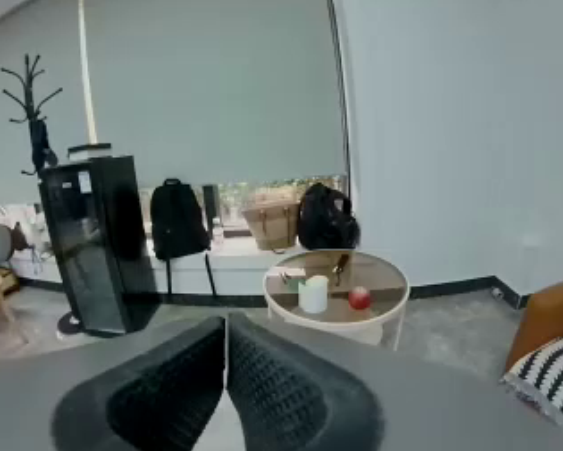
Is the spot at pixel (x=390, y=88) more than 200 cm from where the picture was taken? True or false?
false
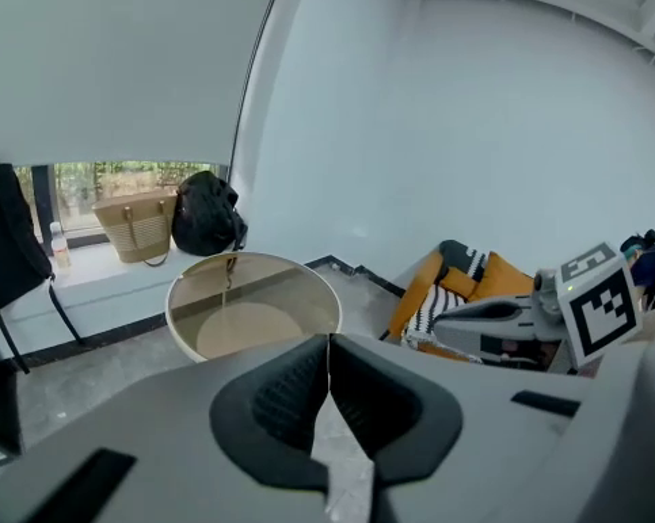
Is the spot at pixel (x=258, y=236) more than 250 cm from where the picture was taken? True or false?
false
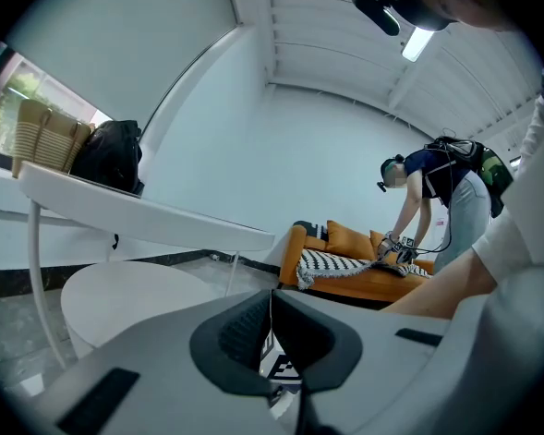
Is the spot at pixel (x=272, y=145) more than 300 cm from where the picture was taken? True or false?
false
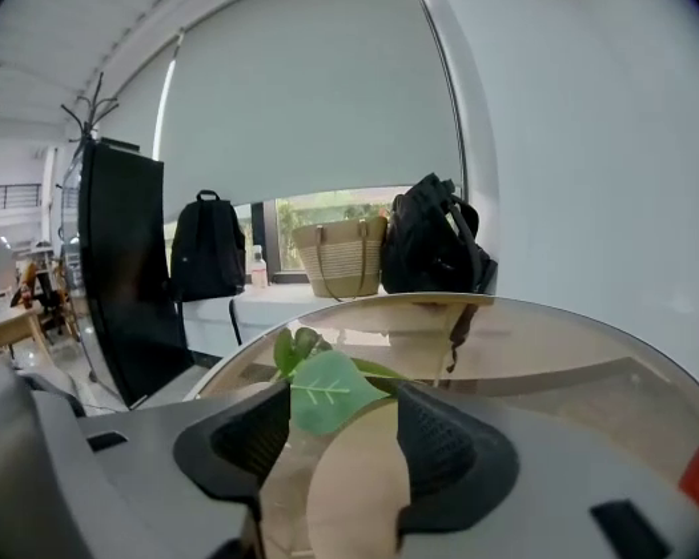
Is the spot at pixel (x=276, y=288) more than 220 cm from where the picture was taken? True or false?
false
